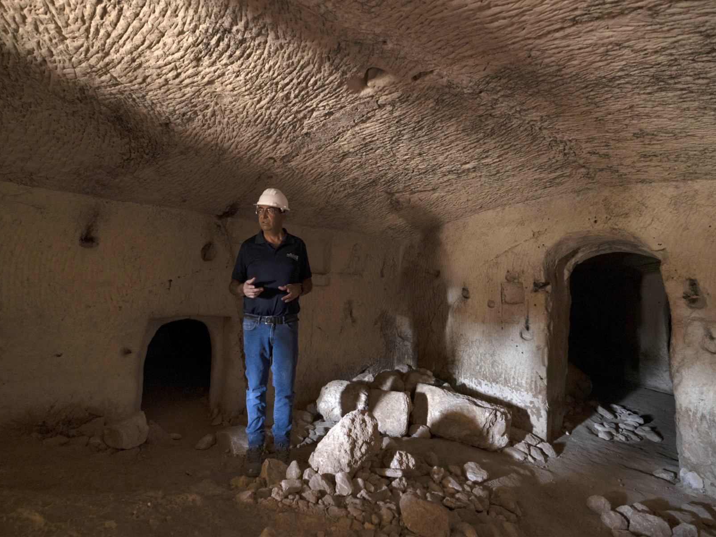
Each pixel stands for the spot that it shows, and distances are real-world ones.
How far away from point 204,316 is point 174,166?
4.15 feet

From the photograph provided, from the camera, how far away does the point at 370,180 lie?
2.95m

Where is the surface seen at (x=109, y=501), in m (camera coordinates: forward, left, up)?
(1.67, 1.06, -1.00)

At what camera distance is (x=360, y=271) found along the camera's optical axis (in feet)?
13.3

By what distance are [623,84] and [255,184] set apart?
2.21 meters

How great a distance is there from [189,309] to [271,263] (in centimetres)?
111

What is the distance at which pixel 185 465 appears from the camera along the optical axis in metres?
2.30

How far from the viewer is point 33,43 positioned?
59.3 inches

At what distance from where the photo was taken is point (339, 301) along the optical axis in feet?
12.7

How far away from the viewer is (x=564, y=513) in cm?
213

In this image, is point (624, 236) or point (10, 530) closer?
point (10, 530)

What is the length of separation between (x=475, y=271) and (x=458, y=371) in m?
0.99

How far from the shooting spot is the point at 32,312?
92.0 inches

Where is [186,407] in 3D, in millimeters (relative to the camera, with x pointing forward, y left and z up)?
(3206, 1412, -1149)

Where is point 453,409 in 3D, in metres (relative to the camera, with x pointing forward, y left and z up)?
(2.89, -0.73, -1.08)

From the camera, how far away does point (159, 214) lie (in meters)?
2.80

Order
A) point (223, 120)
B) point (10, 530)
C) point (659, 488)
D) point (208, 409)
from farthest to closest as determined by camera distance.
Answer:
1. point (208, 409)
2. point (659, 488)
3. point (223, 120)
4. point (10, 530)

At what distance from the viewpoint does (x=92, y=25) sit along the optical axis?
4.75 ft

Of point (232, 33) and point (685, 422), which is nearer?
point (232, 33)

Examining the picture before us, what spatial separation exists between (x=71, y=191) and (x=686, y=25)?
3.20 metres

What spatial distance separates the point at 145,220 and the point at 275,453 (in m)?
1.82

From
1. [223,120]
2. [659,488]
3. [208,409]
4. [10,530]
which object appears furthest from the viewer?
[208,409]

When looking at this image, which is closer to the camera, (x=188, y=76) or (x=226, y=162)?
(x=188, y=76)
